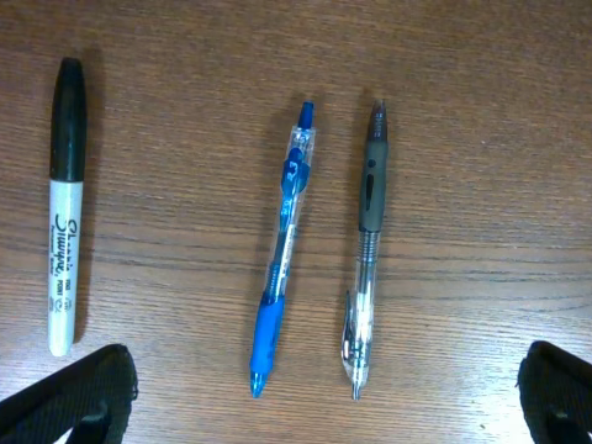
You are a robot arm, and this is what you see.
So how far away from us is point column 193, row 332 in this picture?
=> 0.204 m
So how far away from us is point column 466, row 130 in this picture?
=> 0.176 m
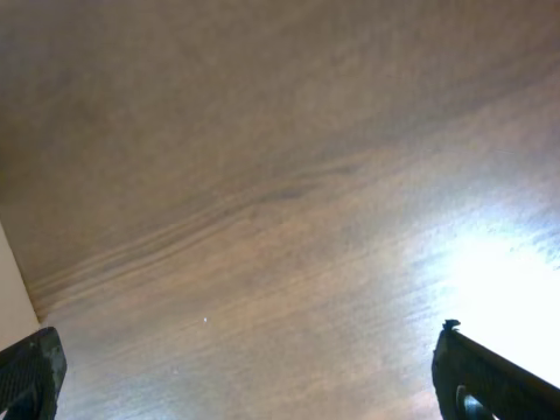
So how far away from us is point column 408, row 203 in this picture?
=> 0.339 m
So how far away from us is point column 78, row 342 in this picture?
=> 0.373 m
